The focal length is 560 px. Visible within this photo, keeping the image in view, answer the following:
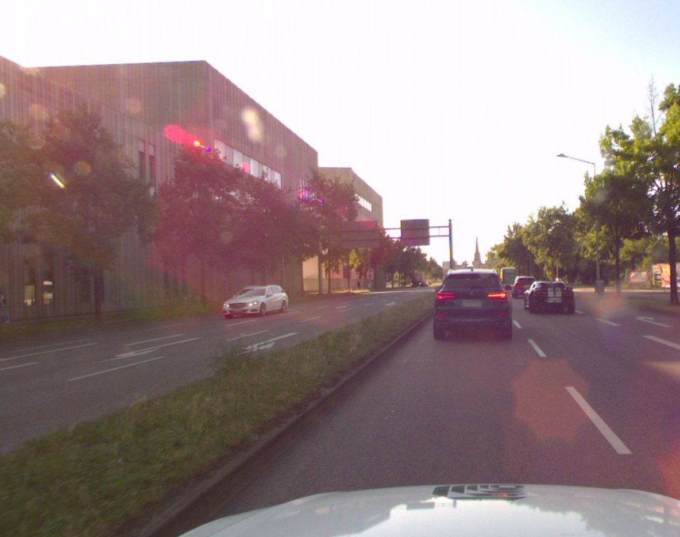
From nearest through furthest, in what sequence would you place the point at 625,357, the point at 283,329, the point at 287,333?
1. the point at 625,357
2. the point at 287,333
3. the point at 283,329

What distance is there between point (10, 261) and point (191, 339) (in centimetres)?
2005

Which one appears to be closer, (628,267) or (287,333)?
(287,333)

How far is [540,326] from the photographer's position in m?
16.1

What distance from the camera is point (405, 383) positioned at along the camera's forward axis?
8130mm

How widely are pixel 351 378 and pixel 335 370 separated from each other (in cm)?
29

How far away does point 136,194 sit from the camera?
2803cm

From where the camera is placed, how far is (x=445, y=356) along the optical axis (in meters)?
10.6

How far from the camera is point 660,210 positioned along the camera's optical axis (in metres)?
21.4

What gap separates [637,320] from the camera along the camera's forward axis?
17.0 meters

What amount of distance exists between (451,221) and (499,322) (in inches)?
1960

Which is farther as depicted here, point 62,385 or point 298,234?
point 298,234

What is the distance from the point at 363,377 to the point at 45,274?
3190 cm

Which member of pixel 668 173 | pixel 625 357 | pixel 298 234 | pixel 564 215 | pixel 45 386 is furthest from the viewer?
pixel 564 215

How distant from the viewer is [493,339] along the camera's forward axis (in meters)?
13.3

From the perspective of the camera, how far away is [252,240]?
165ft

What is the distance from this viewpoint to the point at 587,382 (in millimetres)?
7370

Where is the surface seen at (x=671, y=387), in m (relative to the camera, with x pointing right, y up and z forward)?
(4.42, -1.59, 6.64)

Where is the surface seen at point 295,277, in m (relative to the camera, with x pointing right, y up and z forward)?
(-5.01, -1.27, 77.16)

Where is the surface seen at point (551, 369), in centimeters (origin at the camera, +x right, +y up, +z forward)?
(345, -163, 855)

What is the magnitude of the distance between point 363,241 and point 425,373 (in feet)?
180

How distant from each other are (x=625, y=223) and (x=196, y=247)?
25344 mm
